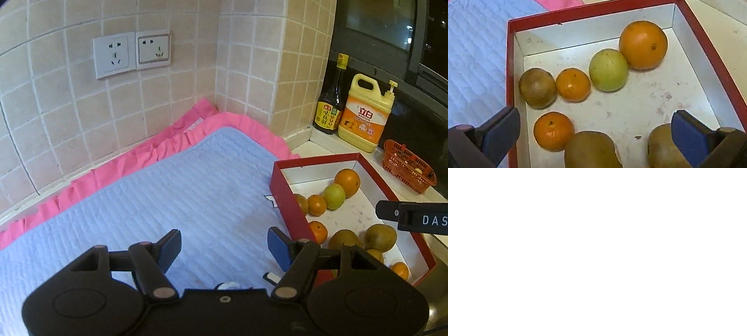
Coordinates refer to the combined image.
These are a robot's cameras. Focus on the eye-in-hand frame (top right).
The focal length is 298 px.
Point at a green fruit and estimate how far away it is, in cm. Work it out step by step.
Location: (608, 69)
Edge pixels: (609, 49), (609, 92)
Size in pixels = 92 - 49 = 43 px
Actual size ~ 5.0 cm
Depth = focal length * actual size / size in pixels = 298 * 5.0 / 43 = 34.7 cm
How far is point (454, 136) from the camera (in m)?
0.083
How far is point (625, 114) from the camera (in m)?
0.324
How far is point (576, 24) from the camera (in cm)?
37.4
